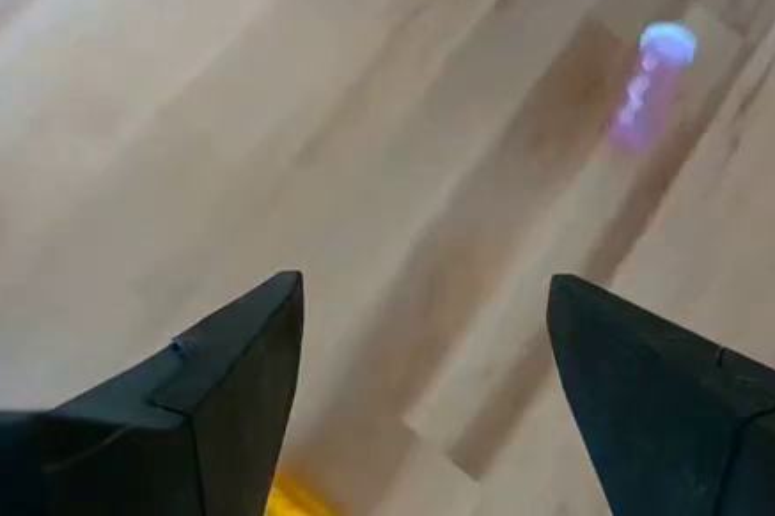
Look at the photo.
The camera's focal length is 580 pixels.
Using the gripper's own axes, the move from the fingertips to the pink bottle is 14cm right, 3cm up and 21cm forward.
